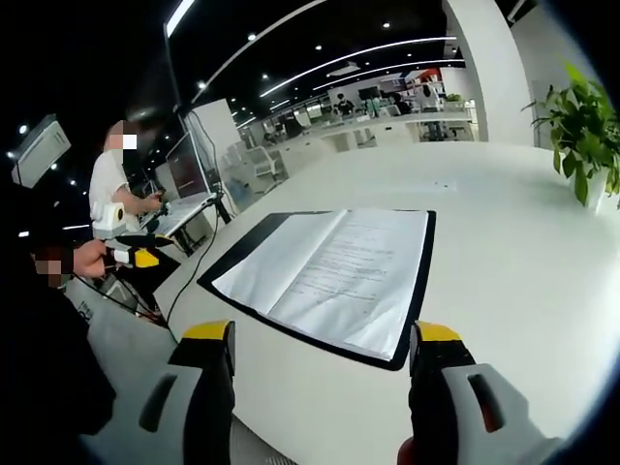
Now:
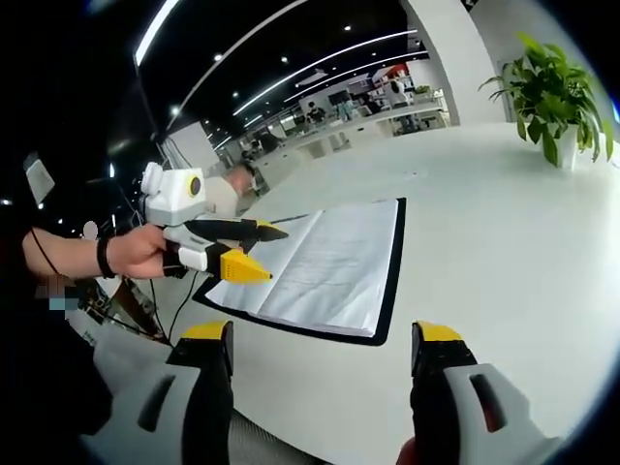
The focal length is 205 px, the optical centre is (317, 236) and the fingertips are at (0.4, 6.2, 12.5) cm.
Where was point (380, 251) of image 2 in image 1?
[407, 267]
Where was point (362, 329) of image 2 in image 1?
[382, 353]
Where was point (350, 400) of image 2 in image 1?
[359, 422]
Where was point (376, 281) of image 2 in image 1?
[400, 301]
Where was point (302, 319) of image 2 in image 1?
[318, 330]
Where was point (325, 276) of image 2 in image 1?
[345, 286]
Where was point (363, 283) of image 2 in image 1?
[387, 302]
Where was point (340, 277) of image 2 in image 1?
[362, 290]
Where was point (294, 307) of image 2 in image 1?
[310, 315]
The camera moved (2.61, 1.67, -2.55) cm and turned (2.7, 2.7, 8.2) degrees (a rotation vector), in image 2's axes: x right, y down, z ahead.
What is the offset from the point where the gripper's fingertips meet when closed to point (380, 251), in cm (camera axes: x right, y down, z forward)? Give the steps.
Match in image 1: (407, 267)
Lens distortion: too large to triangulate
Depth by eye: about 29.8 cm
Right of the camera: about 9.4 cm
Down from the camera: about 2.2 cm
Offset = (right, down, depth) - fingertips = (9.4, 2.2, 29.8) - (0.4, 6.2, 12.5) = (9.0, -4.0, 17.3) cm
Would closing now pinch that exact spot? no
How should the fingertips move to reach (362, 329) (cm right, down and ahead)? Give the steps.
Match in image 1: (382, 353)
Lens distortion: too large to triangulate
Depth by eye: about 20.5 cm
Right of the camera: about 5.0 cm
Down from the camera: about 10.2 cm
Offset = (right, down, depth) - fingertips = (5.0, 10.2, 20.5) - (0.4, 6.2, 12.5) = (4.6, 4.0, 8.0) cm
Would closing now pinch that exact spot? no
